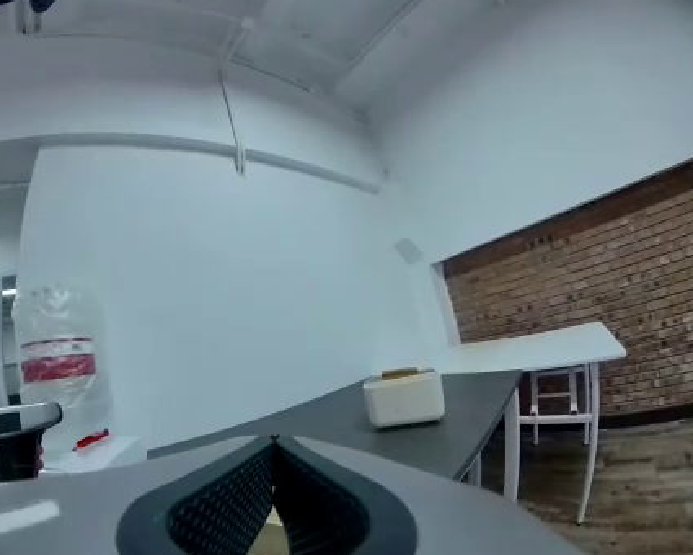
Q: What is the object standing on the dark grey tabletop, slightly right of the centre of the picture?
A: A white toaster
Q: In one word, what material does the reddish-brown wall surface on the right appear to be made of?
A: Brick
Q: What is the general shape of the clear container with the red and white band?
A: The container is roughly cylindrical.
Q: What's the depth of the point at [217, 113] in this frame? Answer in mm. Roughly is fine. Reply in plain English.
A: The camera depth at the point at [217, 113] is 1208 mm.
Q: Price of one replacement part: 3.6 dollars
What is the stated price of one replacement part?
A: The stated price of one replacement part is 3.6 dollars.
